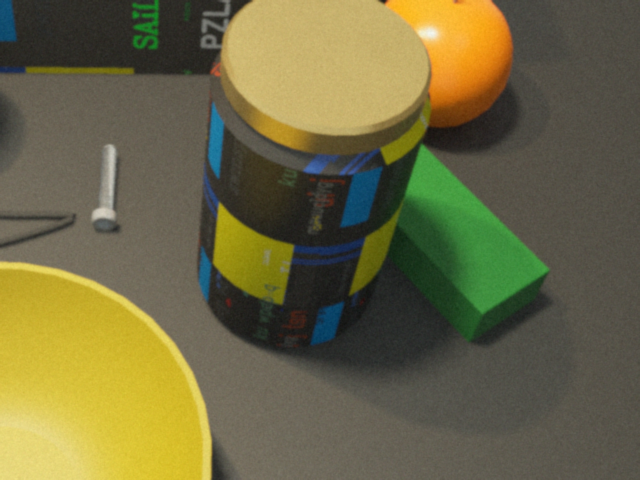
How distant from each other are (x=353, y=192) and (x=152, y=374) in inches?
4.58

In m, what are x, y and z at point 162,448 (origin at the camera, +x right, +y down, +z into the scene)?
(-0.065, 0.086, 0.420)

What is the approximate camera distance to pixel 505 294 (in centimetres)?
49.3

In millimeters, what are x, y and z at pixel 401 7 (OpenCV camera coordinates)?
(44, -125, 548)

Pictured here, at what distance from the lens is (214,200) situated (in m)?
0.432

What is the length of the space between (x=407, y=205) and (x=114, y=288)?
151 millimetres

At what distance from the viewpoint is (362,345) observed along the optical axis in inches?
19.53

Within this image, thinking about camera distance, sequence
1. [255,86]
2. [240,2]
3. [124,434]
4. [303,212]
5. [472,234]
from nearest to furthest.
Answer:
[255,86] → [303,212] → [124,434] → [472,234] → [240,2]

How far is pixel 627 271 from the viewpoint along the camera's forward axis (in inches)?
21.53

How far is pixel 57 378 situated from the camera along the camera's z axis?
44.7 centimetres

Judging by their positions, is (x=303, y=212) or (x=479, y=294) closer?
(x=303, y=212)

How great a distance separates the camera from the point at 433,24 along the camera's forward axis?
53.6 cm

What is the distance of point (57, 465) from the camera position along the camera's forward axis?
434 mm

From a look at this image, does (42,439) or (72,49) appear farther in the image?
(72,49)

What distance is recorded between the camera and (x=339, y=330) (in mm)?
486

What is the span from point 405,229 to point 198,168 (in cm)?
12.0

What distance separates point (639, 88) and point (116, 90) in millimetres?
320

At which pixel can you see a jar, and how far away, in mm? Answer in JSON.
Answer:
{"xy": [307, 163], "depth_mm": 382}
